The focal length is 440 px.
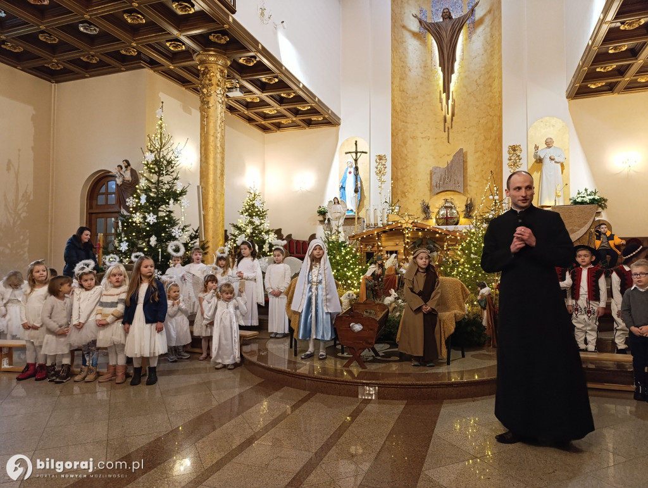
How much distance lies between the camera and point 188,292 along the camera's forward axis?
27.1 ft

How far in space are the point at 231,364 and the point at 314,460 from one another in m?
3.37

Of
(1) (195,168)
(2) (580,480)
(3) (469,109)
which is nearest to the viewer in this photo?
(2) (580,480)

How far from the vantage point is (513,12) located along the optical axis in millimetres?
15141

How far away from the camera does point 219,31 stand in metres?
10.0

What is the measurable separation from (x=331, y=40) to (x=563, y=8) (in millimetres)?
7810

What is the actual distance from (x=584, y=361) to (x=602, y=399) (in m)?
0.90

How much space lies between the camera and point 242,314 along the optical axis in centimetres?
689

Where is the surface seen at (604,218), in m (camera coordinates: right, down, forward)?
(8.95, -0.81, 14.01)

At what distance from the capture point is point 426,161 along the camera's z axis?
1756 cm

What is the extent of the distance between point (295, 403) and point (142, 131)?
369 inches

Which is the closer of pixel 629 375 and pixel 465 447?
pixel 465 447

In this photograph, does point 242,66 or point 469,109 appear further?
point 469,109

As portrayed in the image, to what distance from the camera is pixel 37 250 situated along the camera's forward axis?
1200 cm

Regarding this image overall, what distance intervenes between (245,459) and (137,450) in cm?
99

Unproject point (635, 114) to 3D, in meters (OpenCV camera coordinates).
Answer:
(9.94, -4.14, 14.04)

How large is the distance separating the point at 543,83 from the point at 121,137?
43.7ft

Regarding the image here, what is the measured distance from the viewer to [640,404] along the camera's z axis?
493 cm

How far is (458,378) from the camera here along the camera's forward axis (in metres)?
5.39

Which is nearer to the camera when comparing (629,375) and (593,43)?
(629,375)

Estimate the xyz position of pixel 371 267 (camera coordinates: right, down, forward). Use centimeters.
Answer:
(90, 45, 841)

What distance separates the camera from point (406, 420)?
4.49 meters

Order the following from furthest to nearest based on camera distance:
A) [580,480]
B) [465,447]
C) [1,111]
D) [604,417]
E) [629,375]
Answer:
[1,111] → [629,375] → [604,417] → [465,447] → [580,480]
